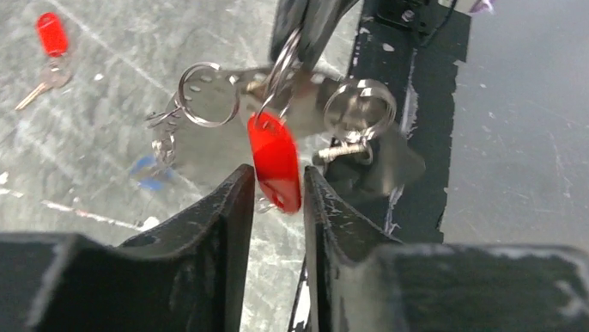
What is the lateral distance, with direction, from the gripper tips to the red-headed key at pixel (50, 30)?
Just about 220 mm to the left.
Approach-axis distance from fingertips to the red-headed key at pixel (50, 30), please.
200 mm forward.
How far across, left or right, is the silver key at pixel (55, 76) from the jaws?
Close to 210 mm to the left.
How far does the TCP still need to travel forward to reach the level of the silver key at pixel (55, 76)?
Estimated 162 mm.
